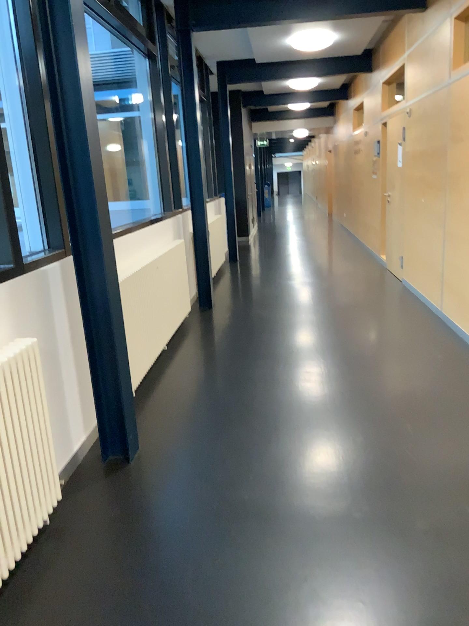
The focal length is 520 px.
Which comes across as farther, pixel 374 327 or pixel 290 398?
pixel 374 327

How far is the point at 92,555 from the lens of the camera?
80.7 inches

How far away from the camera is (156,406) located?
3389 mm

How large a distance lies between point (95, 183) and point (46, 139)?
454mm

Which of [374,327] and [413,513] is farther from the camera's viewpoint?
[374,327]

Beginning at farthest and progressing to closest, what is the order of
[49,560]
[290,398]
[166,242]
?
[166,242] > [290,398] > [49,560]

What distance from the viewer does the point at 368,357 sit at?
4012 millimetres

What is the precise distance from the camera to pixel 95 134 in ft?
7.86

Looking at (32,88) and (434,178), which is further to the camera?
(434,178)

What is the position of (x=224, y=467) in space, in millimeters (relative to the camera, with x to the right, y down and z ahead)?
(-44, 815, 2633)

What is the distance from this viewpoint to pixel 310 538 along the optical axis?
81.6 inches

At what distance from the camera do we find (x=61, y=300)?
2.62 m

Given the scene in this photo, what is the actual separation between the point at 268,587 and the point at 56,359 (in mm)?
1421

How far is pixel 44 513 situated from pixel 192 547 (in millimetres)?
623

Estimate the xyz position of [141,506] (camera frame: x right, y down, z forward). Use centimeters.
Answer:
(-42, 91, 235)

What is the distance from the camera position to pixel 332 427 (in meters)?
2.96

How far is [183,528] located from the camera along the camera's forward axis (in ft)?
7.17

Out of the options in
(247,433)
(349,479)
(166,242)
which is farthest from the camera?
(166,242)

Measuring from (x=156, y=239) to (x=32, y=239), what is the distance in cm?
156

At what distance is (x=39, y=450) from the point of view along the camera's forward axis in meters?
2.08

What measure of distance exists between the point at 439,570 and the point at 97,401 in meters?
1.75

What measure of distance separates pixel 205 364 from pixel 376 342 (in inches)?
56.8

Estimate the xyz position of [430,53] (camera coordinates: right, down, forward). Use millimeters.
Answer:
(1784, -2289, 4715)
